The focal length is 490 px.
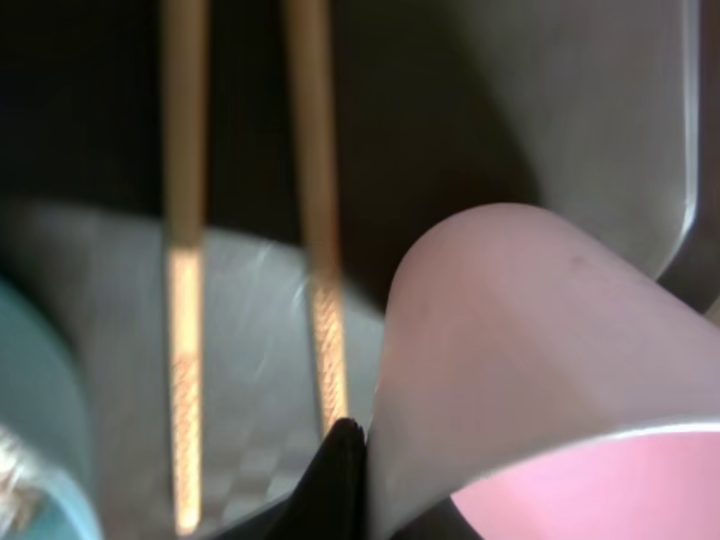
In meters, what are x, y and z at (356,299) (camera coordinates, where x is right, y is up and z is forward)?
(-0.001, -0.008, 0.135)

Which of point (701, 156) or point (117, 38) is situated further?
point (701, 156)

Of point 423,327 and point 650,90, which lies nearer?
point 423,327

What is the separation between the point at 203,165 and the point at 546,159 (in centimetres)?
8.7

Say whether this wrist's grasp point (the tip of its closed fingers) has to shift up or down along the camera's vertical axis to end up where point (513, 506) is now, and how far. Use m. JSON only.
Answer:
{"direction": "down", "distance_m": 0.021}

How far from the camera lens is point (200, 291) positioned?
121 millimetres

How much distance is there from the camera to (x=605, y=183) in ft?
0.454

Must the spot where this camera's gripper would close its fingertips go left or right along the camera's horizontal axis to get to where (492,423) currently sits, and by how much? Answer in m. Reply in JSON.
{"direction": "right", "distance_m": 0.018}

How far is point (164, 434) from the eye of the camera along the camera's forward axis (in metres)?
0.142

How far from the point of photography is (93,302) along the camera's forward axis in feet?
0.379

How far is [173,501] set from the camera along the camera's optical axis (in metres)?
0.157

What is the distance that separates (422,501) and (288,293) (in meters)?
0.076

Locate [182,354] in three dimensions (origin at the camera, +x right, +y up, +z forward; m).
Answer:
(-0.046, -0.022, 0.127)

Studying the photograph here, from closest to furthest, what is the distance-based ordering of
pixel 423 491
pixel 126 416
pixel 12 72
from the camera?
pixel 423 491, pixel 12 72, pixel 126 416

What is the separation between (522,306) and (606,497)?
5.7cm

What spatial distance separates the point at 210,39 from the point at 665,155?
0.412 feet

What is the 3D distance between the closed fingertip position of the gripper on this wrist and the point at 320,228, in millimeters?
51

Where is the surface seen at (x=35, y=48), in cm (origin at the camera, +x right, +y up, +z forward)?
(-5.9, 4.0, 8.8)

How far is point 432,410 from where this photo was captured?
2.92 inches

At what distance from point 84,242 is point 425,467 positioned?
0.088 meters

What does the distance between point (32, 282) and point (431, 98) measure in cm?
10.0

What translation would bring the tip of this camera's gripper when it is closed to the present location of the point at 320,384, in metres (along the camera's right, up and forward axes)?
(-0.012, -0.001, 0.053)

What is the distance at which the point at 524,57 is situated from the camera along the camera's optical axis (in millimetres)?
113

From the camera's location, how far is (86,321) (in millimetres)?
118

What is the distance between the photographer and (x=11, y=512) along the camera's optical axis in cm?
12.0

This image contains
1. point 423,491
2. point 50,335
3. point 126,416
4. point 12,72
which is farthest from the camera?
point 126,416

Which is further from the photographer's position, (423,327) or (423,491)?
(423,327)
